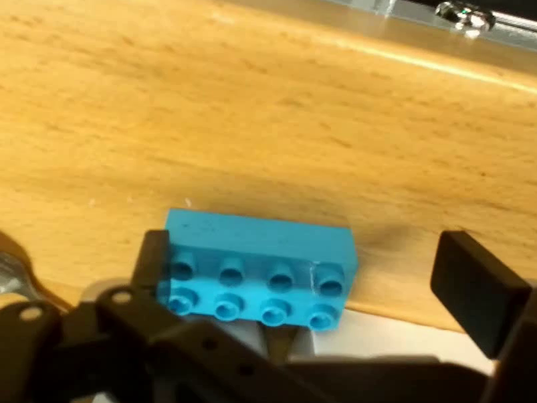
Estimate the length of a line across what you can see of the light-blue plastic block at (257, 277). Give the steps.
Actual size ≈ 3.4 cm
Endpoints: (252, 320), (264, 219)
Apparent size = sqrt((264 - 252)^2 + (320 - 219)^2) = 102 px
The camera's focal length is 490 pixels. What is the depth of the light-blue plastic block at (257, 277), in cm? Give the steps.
Distance = focal length * actual size / apparent size = 490 * 3.4 / 102 = 16.3 cm
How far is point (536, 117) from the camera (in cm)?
13.9
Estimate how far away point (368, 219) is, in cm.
16.4
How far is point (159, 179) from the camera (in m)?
0.160
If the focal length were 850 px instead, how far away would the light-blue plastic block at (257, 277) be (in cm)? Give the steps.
Distance = focal length * actual size / apparent size = 850 * 3.4 / 102 = 28.3 cm
